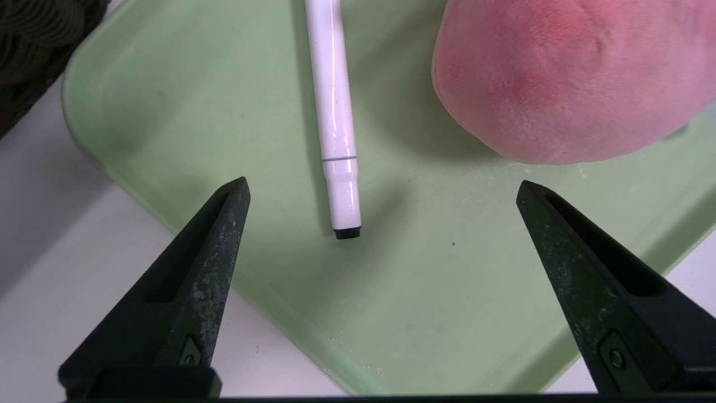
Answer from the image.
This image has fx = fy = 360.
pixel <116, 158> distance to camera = 17.0 centimeters
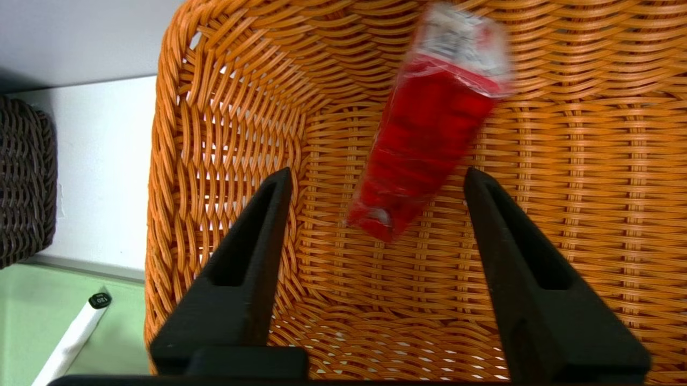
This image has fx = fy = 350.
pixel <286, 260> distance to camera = 21.1 centimeters
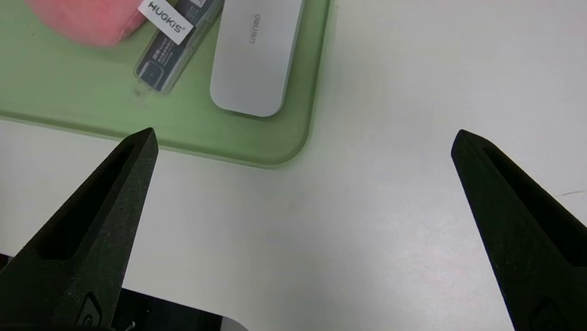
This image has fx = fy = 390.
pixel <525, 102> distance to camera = 30.2 centimeters
